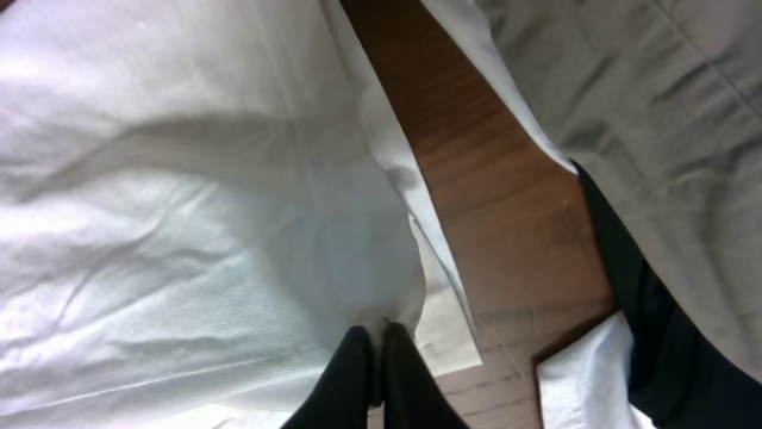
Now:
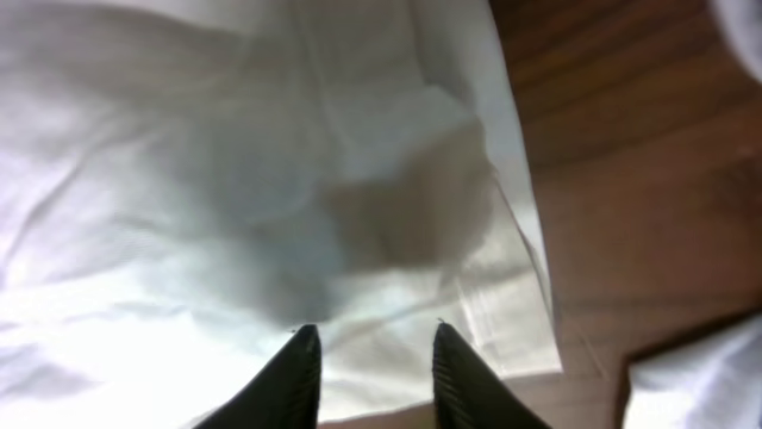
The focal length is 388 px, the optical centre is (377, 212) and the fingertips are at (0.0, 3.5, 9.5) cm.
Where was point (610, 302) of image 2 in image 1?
[510, 311]
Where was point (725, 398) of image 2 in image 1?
[602, 381]
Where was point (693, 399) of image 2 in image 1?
[583, 386]
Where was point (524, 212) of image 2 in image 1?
[440, 247]
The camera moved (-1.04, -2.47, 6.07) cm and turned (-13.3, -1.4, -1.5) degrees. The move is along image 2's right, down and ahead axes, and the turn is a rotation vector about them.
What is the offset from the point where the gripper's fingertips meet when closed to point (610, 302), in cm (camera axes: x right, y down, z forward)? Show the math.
Same point in image 1: (510, 311)
Lens distortion: small
With the camera's turn undone = (510, 311) rotated by (13.3, 1.4, 1.5) degrees = (515, 223)
Shift in x = 515 − 610 = -95 px
Pixels from centre = 515 − 377 = 138 px
Depth = (focal length × move right − pixels from centre × move ahead) / shift = (388 × (-1.04) − 138 × 6.07) / (-95) = (-403.52 − 837.66) / (-95) = -1241.18 / (-95) = 13.1 cm
Right of the camera = (x − centre x) × depth / focal length = (610 − 377) × 13.1 / 388 = 7.9 cm
Down from the camera = (y − centre y) × depth / focal length = (302 − 212) × 13.1 / 388 = 3.0 cm
Offset = (right, down, depth) − fingertips = (7.9, 3.0, 13.1) − (0.0, 3.5, 9.5) = (7.9, -0.5, 3.6) cm
Between the fingers? no
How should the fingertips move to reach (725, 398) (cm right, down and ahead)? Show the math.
Same point in image 1: (602, 381)
Lens distortion: small
With the camera's turn undone = (602, 381) rotated by (13.3, 1.4, 1.5) degrees = (595, 289)
Shift in x = 595 − 725 = -130 px
Pixels from centre = 595 − 377 = 218 px
Depth = (focal length × move right − pixels from centre × move ahead) / shift = (388 × (-1.04) − 218 × 6.07) / (-130) = (-403.52 − 1323.26) / (-130) = -1726.78 / (-130) = 13.3 cm
Right of the camera ≈ 12.1 cm
Down from the camera ≈ 6.4 cm
Offset = (right, down, depth) − fingertips = (12.1, 6.4, 13.3) − (0.0, 3.5, 9.5) = (12.1, 2.9, 3.8) cm
Between the fingers? no
